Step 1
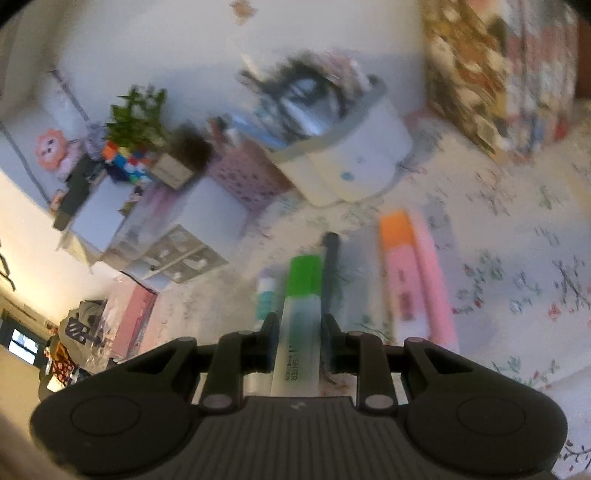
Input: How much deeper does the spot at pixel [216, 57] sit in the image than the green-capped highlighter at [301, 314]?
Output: 5.6 inches behind.
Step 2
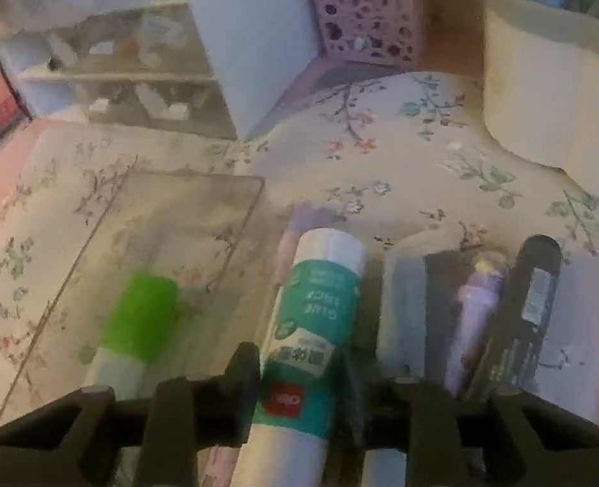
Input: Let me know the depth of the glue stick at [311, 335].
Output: Somewhere near 5.4 inches.
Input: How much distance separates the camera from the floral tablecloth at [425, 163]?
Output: Approximately 9.2 inches.
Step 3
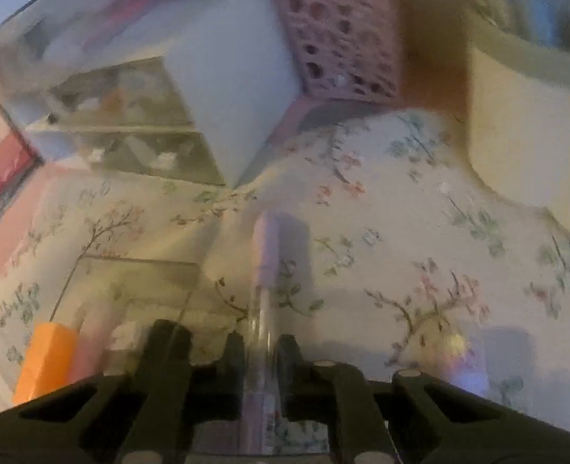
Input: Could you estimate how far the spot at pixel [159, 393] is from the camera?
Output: The depth is 2.9 inches.
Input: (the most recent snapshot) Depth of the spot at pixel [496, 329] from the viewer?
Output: 5.7 inches.
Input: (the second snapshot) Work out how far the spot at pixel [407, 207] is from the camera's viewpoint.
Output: Its depth is about 8.6 inches.
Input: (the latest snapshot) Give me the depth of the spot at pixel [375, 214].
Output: Depth: 7.7 inches.
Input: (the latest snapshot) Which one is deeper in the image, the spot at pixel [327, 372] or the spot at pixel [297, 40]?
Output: The spot at pixel [297, 40], I'd say.
